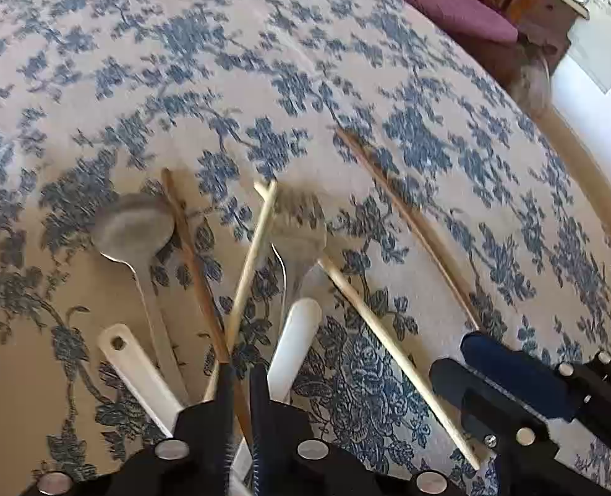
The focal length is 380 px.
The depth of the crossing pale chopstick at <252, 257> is 189 mm.
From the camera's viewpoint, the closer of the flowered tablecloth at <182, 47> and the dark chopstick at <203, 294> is the dark chopstick.
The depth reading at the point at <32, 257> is 159 mm.
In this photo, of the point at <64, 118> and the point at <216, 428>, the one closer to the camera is the point at <216, 428>.
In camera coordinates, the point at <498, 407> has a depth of 113 mm.
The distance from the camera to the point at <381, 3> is 423 mm.
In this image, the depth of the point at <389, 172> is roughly 243 mm.
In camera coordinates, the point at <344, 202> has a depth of 222 mm.
